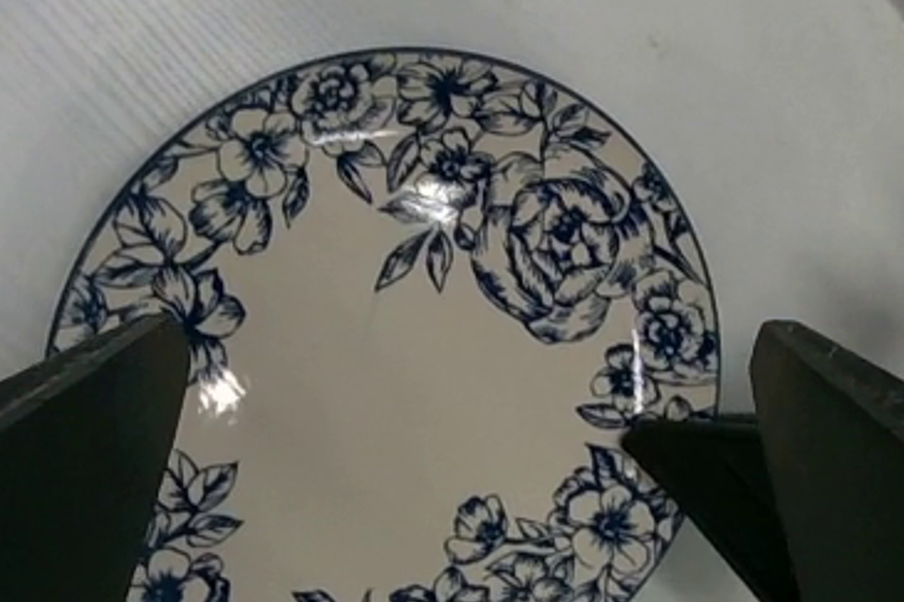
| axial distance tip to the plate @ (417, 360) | 3.5 inches |
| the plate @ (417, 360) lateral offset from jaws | 1.0 inches left |
